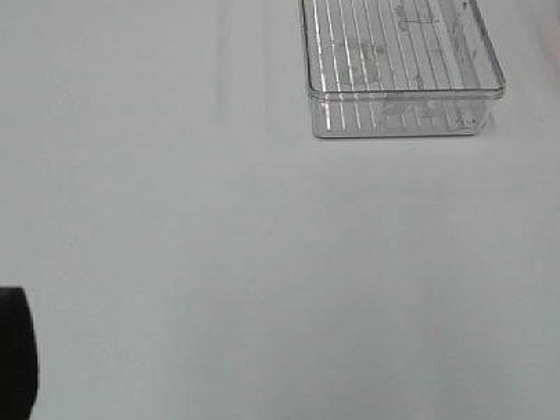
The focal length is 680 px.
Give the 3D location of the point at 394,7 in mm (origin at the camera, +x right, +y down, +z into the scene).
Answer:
(97, -172, 567)

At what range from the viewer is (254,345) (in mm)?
387

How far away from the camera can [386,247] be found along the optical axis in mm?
425

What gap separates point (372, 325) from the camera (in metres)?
0.394

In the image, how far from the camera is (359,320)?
396 mm

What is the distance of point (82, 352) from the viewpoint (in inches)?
15.15

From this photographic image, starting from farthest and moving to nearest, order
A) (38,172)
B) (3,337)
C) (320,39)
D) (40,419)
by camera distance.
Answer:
(320,39)
(38,172)
(40,419)
(3,337)

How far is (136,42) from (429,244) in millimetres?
278

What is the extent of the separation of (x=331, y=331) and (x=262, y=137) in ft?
0.498

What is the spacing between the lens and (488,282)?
16.20 inches

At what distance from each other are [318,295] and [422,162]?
0.126 meters

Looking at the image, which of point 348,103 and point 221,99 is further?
point 221,99

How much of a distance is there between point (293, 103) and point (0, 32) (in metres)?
0.239

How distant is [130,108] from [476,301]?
270 millimetres

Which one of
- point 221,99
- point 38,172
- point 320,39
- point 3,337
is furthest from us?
point 320,39

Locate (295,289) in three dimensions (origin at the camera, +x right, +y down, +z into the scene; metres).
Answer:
(0.010, 0.046, 0.408)

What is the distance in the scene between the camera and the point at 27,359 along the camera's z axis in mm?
121

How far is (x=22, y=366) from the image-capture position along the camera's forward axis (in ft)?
0.393

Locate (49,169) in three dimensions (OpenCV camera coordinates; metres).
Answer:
(-0.152, -0.027, 0.459)

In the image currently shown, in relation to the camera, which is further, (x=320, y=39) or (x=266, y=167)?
(x=320, y=39)

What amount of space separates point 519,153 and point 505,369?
6.37 inches

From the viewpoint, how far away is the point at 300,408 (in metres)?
0.367

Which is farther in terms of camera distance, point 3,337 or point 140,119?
point 140,119
